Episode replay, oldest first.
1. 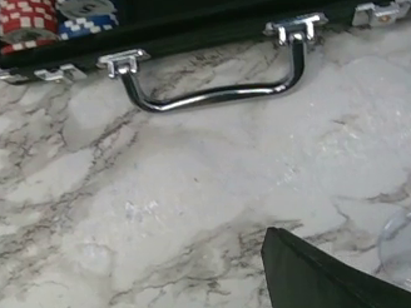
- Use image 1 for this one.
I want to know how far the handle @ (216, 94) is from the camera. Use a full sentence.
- The handle @ (216, 94) sits 318 millimetres from the camera.
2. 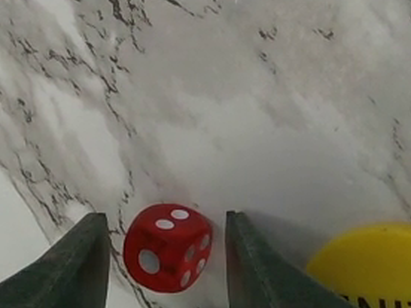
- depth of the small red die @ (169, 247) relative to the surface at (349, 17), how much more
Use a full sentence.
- Behind the surface at (349, 17), at a greater camera distance, sits the small red die @ (169, 247), by 20 millimetres.
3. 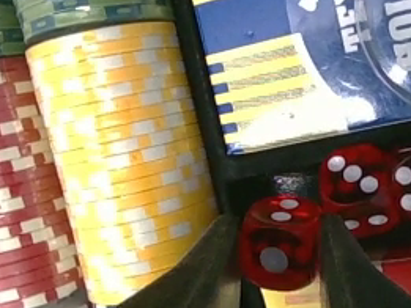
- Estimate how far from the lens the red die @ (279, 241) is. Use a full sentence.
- Measured from the camera, the red die @ (279, 241) is 141 millimetres away.
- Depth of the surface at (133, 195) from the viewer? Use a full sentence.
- The surface at (133, 195) is at a depth of 154 millimetres.
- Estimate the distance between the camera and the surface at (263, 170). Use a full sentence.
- The surface at (263, 170) lies at roughly 159 millimetres from the camera.
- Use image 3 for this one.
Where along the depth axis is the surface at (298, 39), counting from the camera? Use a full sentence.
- Relative to the camera, the surface at (298, 39) sits at a depth of 147 millimetres.
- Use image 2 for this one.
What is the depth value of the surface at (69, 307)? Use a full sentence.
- Relative to the camera, the surface at (69, 307) sits at a depth of 100 millimetres.
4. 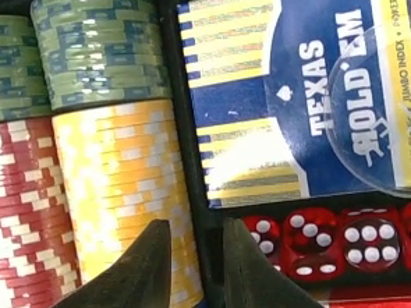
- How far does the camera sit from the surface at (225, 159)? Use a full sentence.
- The camera sees the surface at (225, 159) at a depth of 172 millimetres.
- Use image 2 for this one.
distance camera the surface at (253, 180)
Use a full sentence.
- The surface at (253, 180) appears at a camera distance of 147 millimetres.
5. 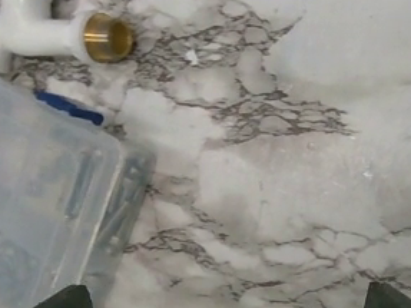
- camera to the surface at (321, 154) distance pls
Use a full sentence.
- The distance between the lens and the surface at (321, 154) is 246 millimetres.
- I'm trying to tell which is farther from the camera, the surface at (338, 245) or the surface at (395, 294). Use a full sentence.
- Of the two, the surface at (338, 245) and the surface at (395, 294), the farther is the surface at (338, 245).
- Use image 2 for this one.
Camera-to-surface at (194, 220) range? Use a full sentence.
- The surface at (194, 220) appears at a camera distance of 153 millimetres.
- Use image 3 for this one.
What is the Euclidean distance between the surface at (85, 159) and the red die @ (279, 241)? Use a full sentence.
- The vector from the surface at (85, 159) to the red die @ (279, 241) has a length of 51 millimetres.
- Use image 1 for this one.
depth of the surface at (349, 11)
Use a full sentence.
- Seen from the camera, the surface at (349, 11) lies at a depth of 283 millimetres.
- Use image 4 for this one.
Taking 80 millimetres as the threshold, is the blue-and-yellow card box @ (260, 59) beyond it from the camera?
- yes
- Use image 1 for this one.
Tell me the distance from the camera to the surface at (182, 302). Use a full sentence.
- Measured from the camera, the surface at (182, 302) is 315 millimetres away.
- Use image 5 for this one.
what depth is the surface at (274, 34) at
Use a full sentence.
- Along the camera's viewing axis, the surface at (274, 34) is 265 millimetres out.
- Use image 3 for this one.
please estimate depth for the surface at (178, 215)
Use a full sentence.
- The distance from the camera to the surface at (178, 215) comes out to 156 millimetres.
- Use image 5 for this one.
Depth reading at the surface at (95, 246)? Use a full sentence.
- The surface at (95, 246) lies at roughly 268 millimetres from the camera.
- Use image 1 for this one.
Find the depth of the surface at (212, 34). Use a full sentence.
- The surface at (212, 34) lies at roughly 295 millimetres from the camera.
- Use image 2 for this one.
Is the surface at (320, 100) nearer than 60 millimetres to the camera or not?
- no
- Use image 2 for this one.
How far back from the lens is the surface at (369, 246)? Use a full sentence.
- The distance between the lens and the surface at (369, 246) is 130 millimetres.
